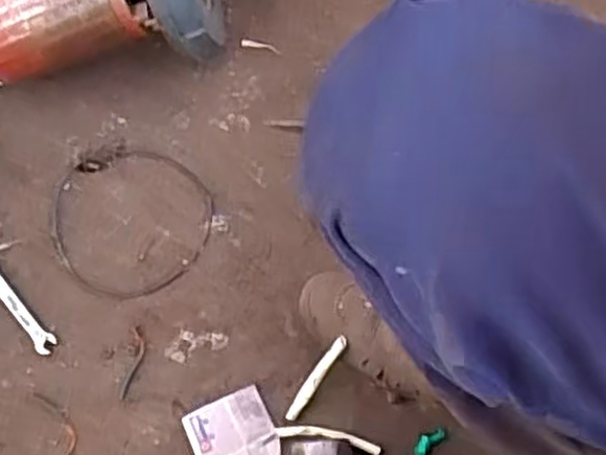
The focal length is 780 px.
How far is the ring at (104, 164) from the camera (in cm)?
75.4
